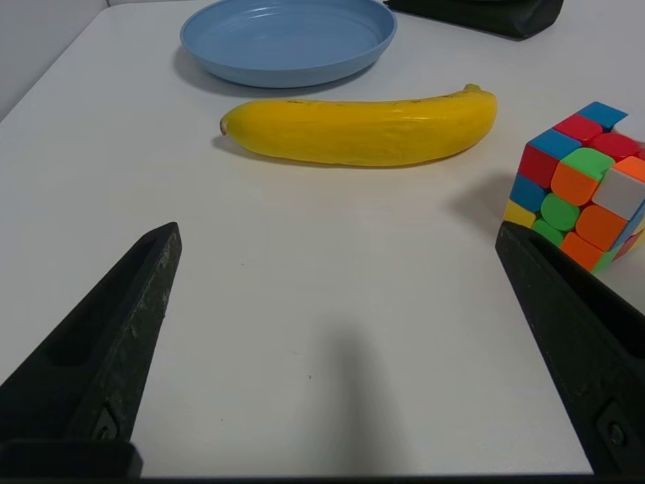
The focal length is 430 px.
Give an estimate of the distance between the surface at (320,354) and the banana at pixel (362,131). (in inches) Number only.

5.6

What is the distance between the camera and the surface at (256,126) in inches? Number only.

11.0

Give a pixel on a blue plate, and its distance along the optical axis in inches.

(289,40), 17.2 inches

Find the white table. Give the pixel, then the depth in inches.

(291,336), 7.9 inches

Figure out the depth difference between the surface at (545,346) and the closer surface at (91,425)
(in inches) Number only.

1.4

